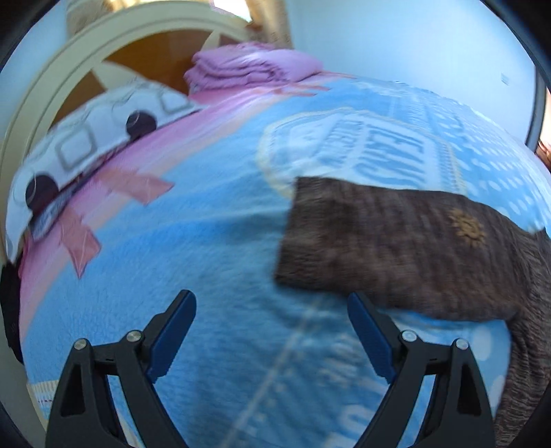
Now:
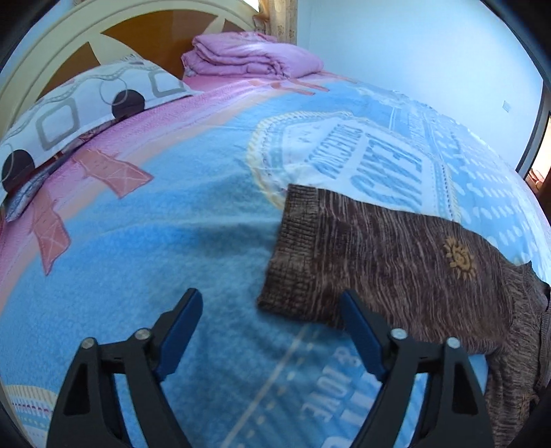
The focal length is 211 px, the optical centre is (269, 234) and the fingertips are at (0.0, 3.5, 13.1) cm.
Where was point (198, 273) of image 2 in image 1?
[220, 259]
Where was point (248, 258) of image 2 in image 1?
[264, 242]
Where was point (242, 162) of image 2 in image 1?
[252, 164]
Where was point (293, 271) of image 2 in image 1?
[305, 248]
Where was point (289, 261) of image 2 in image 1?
[301, 240]
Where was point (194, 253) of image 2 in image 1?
[216, 243]
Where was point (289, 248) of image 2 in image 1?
[300, 229]
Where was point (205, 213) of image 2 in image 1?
[224, 209]
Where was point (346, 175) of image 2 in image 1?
[349, 164]
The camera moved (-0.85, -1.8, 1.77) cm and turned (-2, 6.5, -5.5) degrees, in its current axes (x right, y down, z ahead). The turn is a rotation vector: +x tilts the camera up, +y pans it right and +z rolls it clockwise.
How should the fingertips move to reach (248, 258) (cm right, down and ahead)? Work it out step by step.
In image 1: (264, 242)
Lens distortion: small
With the camera's turn undone = (264, 242) rotated by (2, -6.5, 5.5) degrees = (240, 233)
Disparity in y = 233 - 258 = -25 px
Pixels from centre = 233 - 234 = -1 px
Depth = (focal length * move down - pixels from centre * move ahead) / disparity = (211 * (-1.8) - (-1) * 1.77) / (-25) = (-379.8 - (-1.77)) / (-25) = -378.03 / (-25) = 15.1 cm
Right of the camera = (x - centre x) * depth / focal length = (248 - 269) * 15.1 / 211 = -1.5 cm
Down from the camera = (y - centre y) * depth / focal length = (258 - 234) * 15.1 / 211 = 1.7 cm
From the fingertips = (right, down, depth) - fingertips = (-1.5, 1.7, 15.1) - (0.0, 3.5, 13.1) = (-1.5, -1.8, 2.0) cm
Between the fingers? no
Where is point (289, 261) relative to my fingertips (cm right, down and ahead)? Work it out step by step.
In image 1: (301, 240)
Lens distortion: small
With the camera's turn undone = (301, 240) rotated by (2, -6.5, 5.5) degrees = (276, 234)
Disparity in y = 234 - 261 = -27 px
Pixels from centre = 234 - 234 = 0 px
Depth = (focal length * move down - pixels from centre * move ahead) / disparity = (211 * (-1.8) - 0 * 1.77) / (-27) = (-379.8 - 0) / (-27) = -379.8 / (-27) = 14.1 cm
Right of the camera = (x - centre x) * depth / focal length = (289 - 269) * 14.1 / 211 = 1.3 cm
Down from the camera = (y - centre y) * depth / focal length = (261 - 234) * 14.1 / 211 = 1.8 cm
From the fingertips = (right, down, depth) - fingertips = (1.3, 1.8, 14.1) - (0.0, 3.5, 13.1) = (1.3, -1.7, 1.0) cm
Between the fingers? maybe
